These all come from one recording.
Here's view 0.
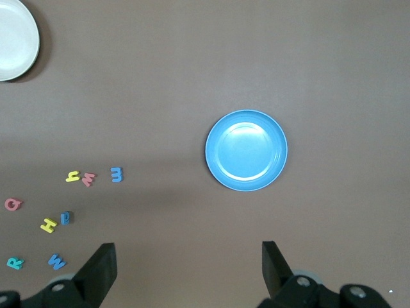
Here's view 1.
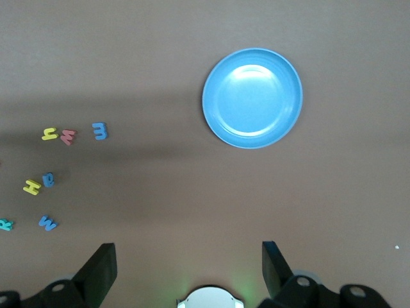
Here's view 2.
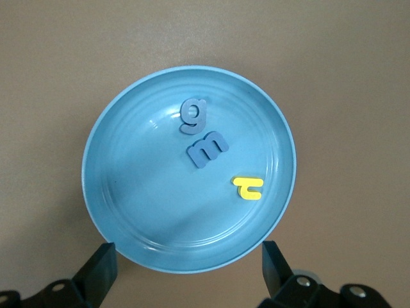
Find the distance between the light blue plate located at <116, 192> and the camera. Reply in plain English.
The light blue plate located at <116, 192> has a depth from the camera of 22.9 centimetres.
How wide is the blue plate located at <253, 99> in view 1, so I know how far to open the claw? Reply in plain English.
In reality, the blue plate located at <253, 99> in view 1 is 19.7 centimetres wide.
